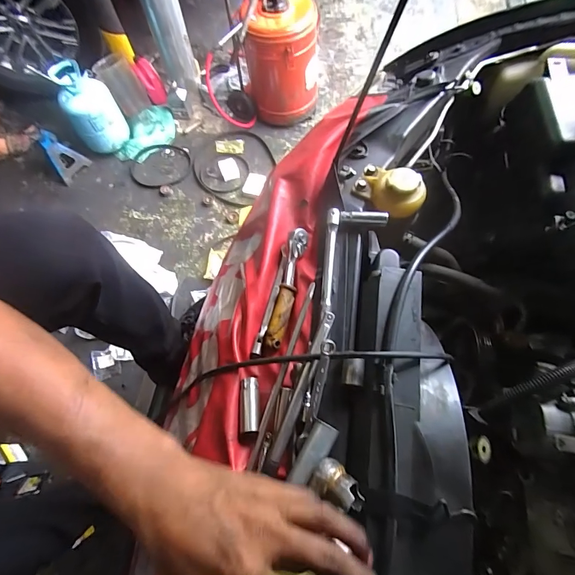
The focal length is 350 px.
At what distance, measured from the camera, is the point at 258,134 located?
1.870m

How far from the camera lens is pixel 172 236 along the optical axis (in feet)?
5.563

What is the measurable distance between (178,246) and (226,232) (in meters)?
0.234

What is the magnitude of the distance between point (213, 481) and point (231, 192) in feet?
5.389

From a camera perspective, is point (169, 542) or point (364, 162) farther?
point (364, 162)

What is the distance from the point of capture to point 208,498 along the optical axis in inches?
9.63

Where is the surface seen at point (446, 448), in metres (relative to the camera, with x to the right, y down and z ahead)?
(0.166, 0.168, 0.368)

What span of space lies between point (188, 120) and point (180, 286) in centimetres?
96.0

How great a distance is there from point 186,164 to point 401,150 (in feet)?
4.972

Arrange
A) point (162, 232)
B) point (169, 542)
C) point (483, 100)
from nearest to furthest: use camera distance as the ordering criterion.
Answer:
1. point (169, 542)
2. point (483, 100)
3. point (162, 232)

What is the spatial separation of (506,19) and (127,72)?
1.878 metres

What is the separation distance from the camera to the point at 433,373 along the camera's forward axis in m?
0.422

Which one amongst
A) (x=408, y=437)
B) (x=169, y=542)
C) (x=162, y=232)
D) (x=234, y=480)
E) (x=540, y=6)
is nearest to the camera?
(x=169, y=542)

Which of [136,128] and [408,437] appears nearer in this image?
[408,437]

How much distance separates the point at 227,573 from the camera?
8.23 inches

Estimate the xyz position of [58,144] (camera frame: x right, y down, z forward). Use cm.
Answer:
(-112.2, -70.1, 173.0)

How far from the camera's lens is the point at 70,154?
1783 mm

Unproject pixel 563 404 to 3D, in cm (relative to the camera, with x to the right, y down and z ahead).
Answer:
(32.4, 13.7, 41.4)

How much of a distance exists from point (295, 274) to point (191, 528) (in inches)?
12.89

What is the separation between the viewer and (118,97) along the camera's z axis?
1939 millimetres

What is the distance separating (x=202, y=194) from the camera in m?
1.770

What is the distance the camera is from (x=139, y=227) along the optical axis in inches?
68.60

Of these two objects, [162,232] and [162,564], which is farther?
[162,232]
